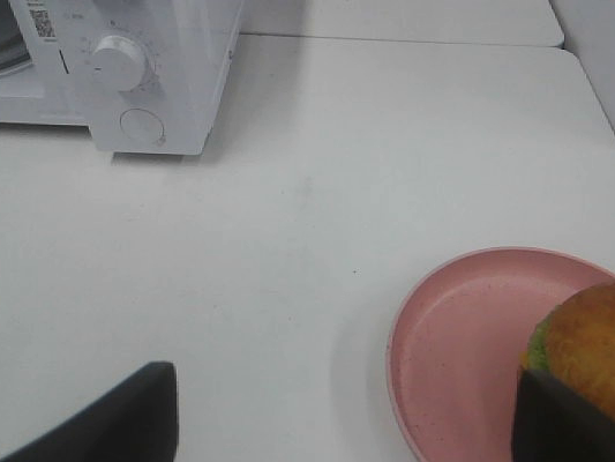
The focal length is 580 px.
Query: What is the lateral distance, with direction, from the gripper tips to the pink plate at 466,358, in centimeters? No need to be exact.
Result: 8 right
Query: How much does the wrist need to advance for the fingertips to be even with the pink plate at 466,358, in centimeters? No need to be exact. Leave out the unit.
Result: 25
